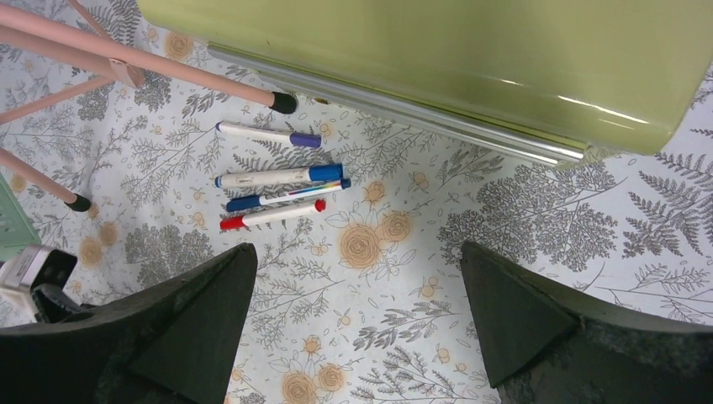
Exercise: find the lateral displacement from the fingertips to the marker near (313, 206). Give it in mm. 46 millimeters to the left
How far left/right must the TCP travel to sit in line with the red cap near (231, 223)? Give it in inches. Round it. 5 inches to the left
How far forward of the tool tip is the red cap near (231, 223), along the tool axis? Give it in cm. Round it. roughly 16 centimeters
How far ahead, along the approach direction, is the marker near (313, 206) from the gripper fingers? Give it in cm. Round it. roughly 15 centimeters
